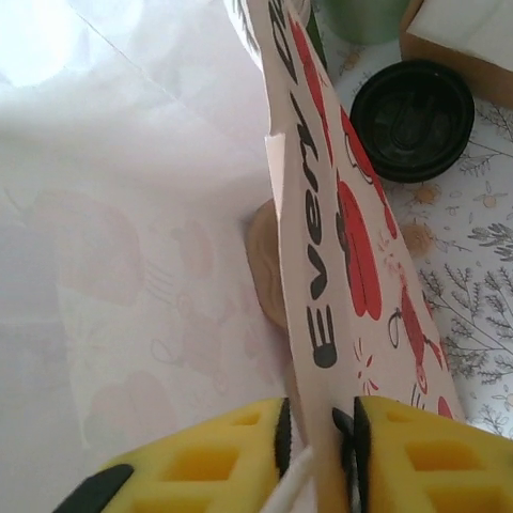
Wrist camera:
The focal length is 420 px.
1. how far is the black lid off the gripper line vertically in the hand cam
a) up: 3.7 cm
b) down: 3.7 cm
a)
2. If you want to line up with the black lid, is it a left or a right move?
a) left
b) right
b)
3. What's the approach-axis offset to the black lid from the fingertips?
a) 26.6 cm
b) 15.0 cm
a)
